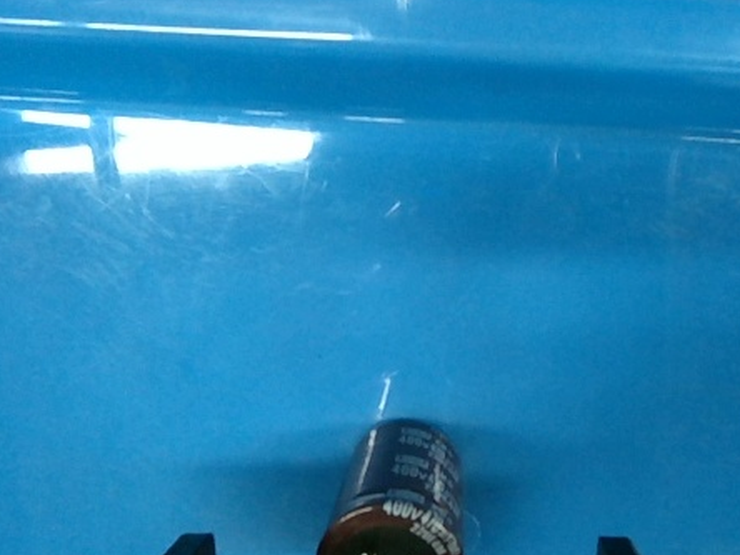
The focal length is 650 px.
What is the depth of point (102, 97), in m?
0.151
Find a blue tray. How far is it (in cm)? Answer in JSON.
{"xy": [709, 257], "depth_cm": 16.1}
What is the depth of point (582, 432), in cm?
17.3
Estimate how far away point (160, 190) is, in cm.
15.8
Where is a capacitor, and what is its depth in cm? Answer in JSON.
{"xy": [395, 527], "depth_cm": 12.8}
